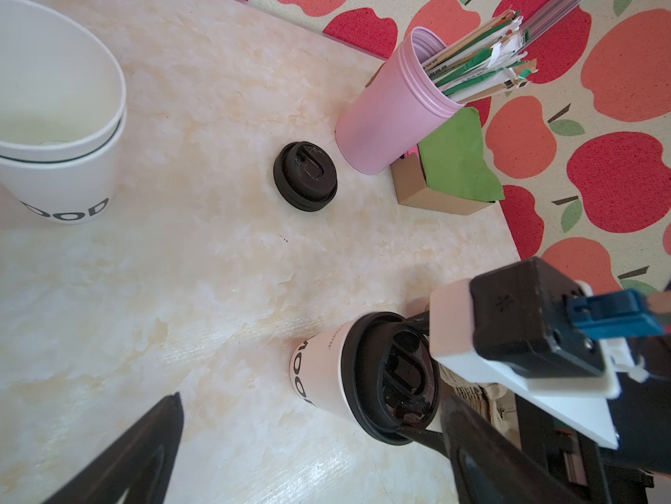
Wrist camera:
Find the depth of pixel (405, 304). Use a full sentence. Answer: The z-distance from the camera to pixel (405, 304) is 42.9 centimeters.
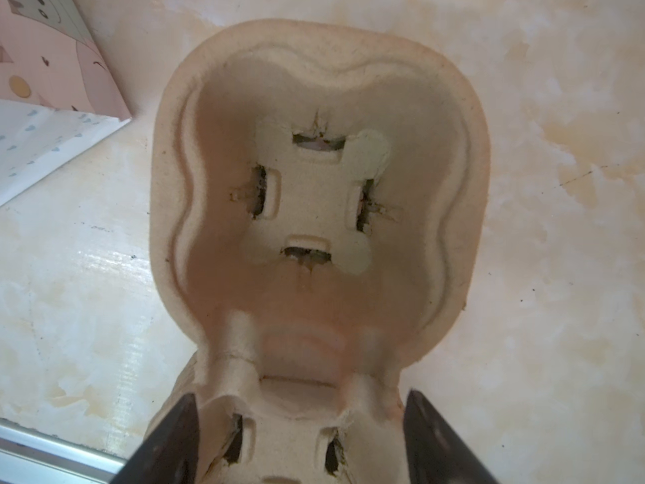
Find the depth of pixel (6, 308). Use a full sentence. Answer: The z-distance from the camera to pixel (6, 308) is 19.1 centimeters.
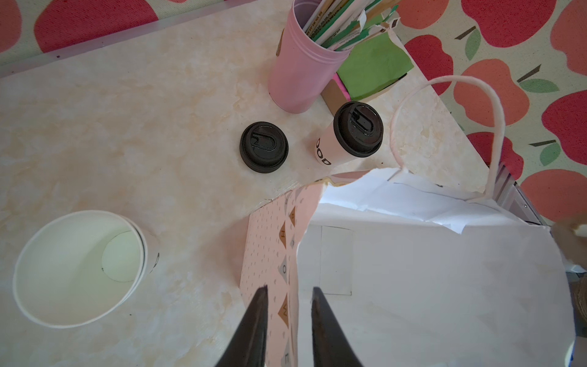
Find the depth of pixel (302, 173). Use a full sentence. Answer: The z-distance from the camera to pixel (302, 173) is 40.7 centimeters.
